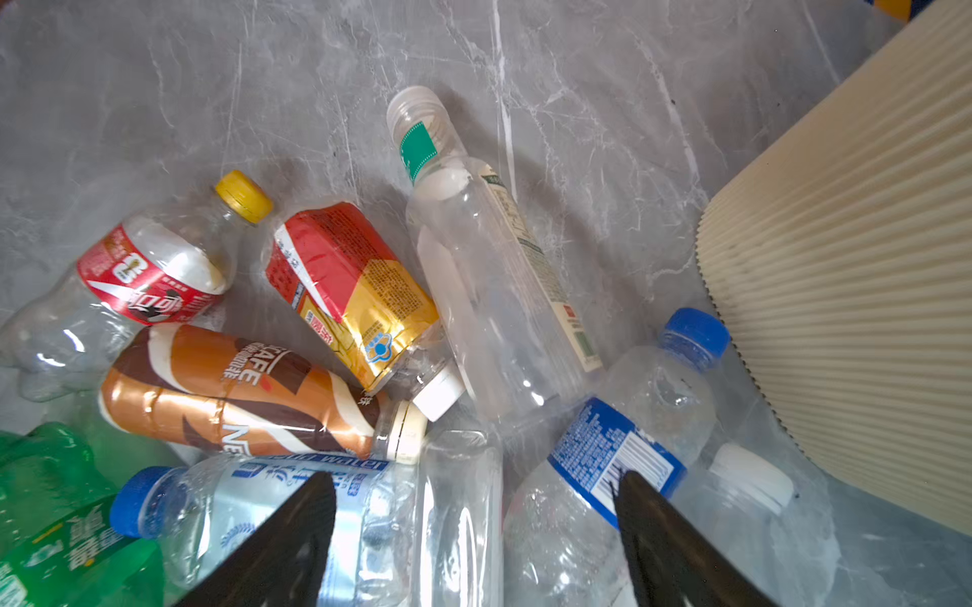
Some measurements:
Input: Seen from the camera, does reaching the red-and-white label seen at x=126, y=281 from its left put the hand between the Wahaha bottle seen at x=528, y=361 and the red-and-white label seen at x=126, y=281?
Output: No
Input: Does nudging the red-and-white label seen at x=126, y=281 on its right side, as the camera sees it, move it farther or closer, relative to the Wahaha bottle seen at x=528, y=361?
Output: Farther
